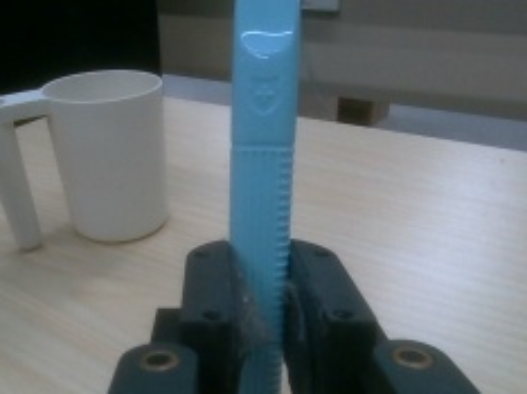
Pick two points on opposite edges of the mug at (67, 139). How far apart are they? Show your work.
Physical size ≈ 10.2 cm
Edges: (63, 77), (74, 230)
Size in pixels = √((74 - 63)² + (230 - 77)²) = 153 px
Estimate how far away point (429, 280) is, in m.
0.284
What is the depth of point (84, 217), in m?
0.325
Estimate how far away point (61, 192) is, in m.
0.404
